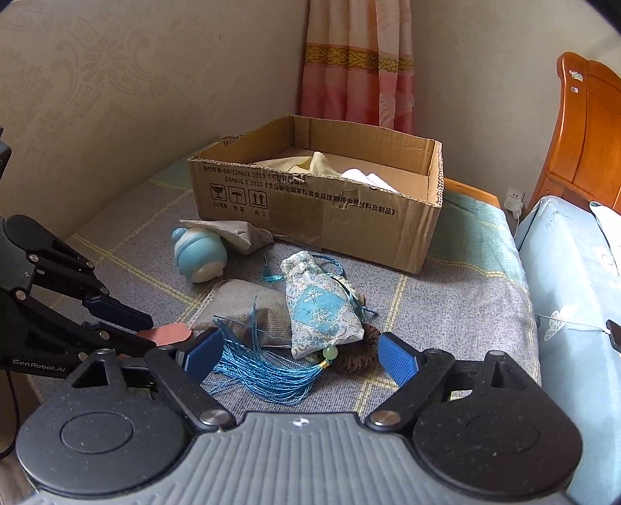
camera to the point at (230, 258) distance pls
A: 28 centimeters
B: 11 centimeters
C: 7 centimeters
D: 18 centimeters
A
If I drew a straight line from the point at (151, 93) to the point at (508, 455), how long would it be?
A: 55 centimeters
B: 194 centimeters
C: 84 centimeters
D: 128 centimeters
A
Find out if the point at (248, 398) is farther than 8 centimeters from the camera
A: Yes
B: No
A
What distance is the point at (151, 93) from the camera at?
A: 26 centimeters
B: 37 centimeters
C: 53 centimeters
B
